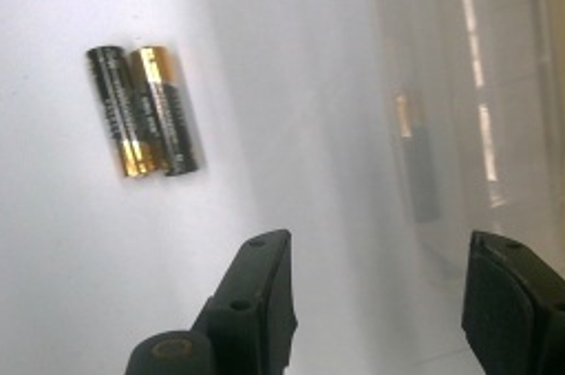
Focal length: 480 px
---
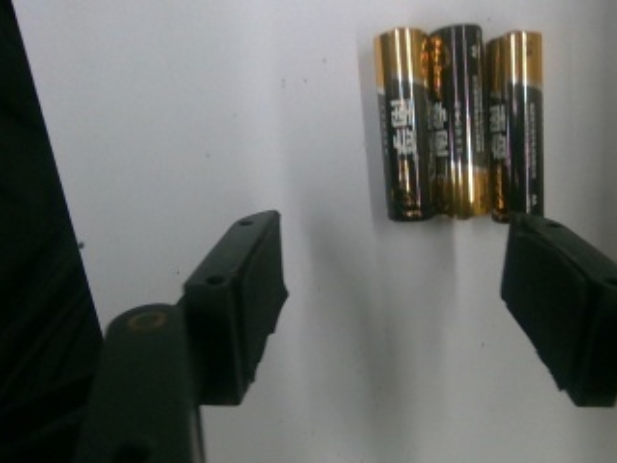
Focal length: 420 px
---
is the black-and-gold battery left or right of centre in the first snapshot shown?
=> Left.
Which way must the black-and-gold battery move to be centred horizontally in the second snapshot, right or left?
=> Left.
